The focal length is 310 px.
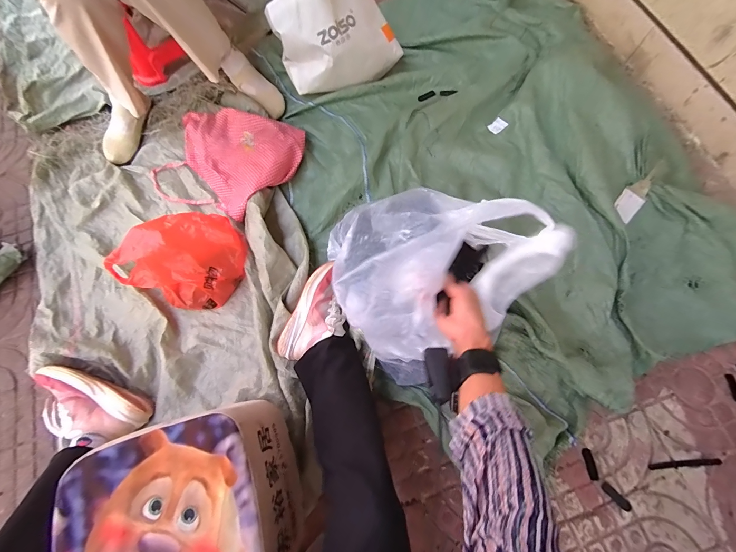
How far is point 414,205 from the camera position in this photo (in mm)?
683

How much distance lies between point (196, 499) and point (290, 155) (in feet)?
2.42

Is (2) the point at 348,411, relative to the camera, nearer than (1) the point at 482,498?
No

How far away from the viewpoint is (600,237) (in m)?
0.66

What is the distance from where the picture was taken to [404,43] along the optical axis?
0.98 m

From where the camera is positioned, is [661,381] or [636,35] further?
[636,35]

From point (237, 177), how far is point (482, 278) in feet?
2.22

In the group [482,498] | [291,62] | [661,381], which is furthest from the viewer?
[291,62]

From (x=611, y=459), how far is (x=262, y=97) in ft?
4.01

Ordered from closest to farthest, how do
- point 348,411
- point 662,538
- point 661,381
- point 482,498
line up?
point 482,498, point 348,411, point 662,538, point 661,381

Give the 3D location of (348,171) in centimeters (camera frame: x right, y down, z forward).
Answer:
(-5.2, -28.0, 83.1)

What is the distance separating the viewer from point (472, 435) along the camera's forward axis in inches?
13.06

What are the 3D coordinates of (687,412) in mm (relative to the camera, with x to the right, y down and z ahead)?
(680, 291, 657)

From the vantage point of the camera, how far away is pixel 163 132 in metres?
0.92

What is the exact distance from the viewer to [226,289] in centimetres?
73.7

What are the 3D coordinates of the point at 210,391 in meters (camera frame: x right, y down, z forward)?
(-0.353, 0.260, 0.693)

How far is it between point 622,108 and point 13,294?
1623 mm

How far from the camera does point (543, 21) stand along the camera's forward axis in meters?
0.99

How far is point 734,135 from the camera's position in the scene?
77.5 centimetres

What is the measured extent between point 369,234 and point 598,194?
54.6 centimetres

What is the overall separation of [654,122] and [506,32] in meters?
0.50

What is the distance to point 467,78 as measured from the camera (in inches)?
37.86

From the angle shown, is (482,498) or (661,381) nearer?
(482,498)
